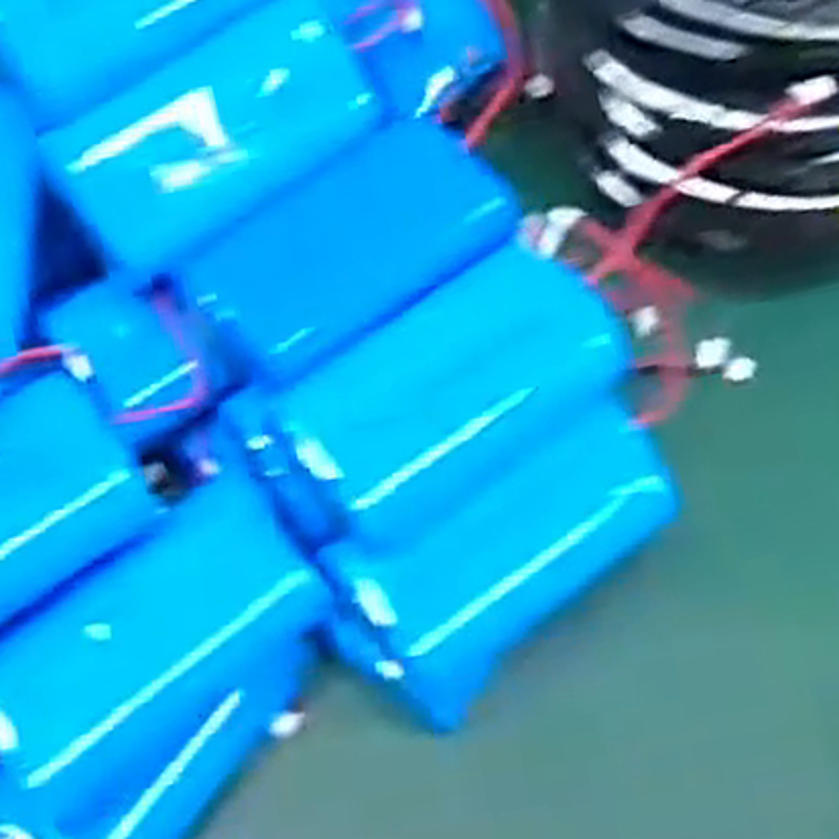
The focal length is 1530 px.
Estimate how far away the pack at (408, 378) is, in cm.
31.1
